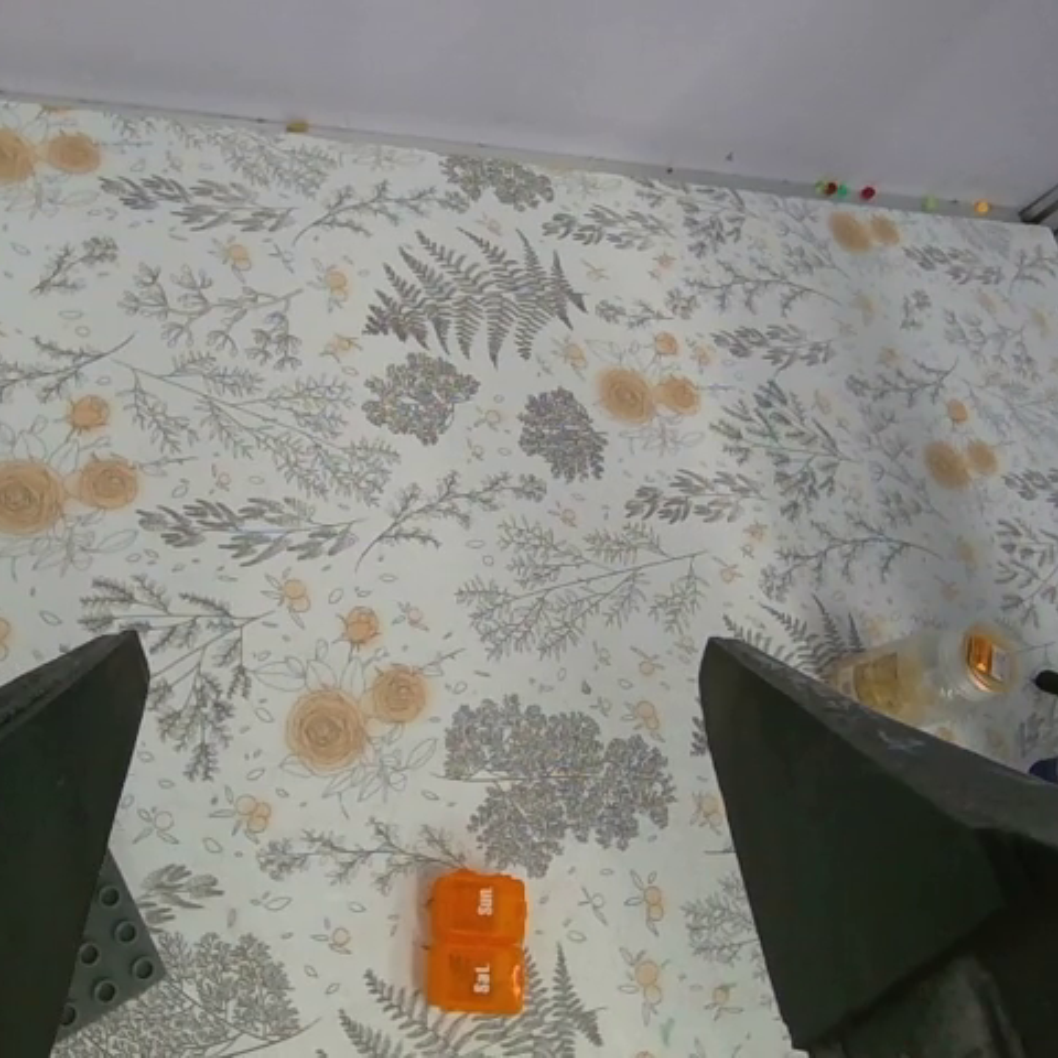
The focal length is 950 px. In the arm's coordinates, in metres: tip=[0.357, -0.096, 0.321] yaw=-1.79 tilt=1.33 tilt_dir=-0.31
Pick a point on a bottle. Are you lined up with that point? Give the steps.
Bottle: at (944, 671)
Spot straight below the gripper: (187, 864)
Error right in the picture ≈ 0.369 m
Error up in the picture ≈ 0.102 m
Picture right, in the arm's axes = (cos(yaw), sin(yaw)) = (cos(-1.79), sin(-1.79)) = (-0.217, -0.976)
Picture up, in the arm's axes = (-sin(yaw), cos(yaw)) = (0.976, -0.217)
Move = error right · picture right + error up · picture up = 0.369 · (-0.217, -0.976) + 0.102 · (0.976, -0.217) = (0.019, -0.382) m
New position = tip + move = (0.357, -0.096) + (0.019, -0.382) = (0.376, -0.478) m
Length of the move = √(0.019² + (-0.382)²) = 0.382 m
Lined up (within 0.02 m)? 0.382 ≥ 0.02, so no
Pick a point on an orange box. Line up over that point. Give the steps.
Orange box: at (477, 970)
Spot straight below the gripper: (187, 864)
Error right in the picture ≈ 0.126 m
Error up in the picture ≈ -0.043 m
Picture right, in the arm's axes = (cos(yaw), sin(yaw)) = (cos(-1.79), sin(-1.79)) = (-0.217, -0.976)
Picture up, in the arm's axes = (-sin(yaw), cos(yaw)) = (0.976, -0.217)
Move = error right · picture right + error up · picture up = 0.126 · (-0.217, -0.976) + (-0.043) · (0.976, -0.217) = (-0.069, -0.114) m
New position = tip + move = (0.357, -0.096) + (-0.069, -0.114) = (0.288, -0.210) m
Length of the move = √((-0.069)² + (-0.114)²) = 0.133 m
Lined up before moving (within 0.02 m)? 0.133 ≥ 0.02, so no
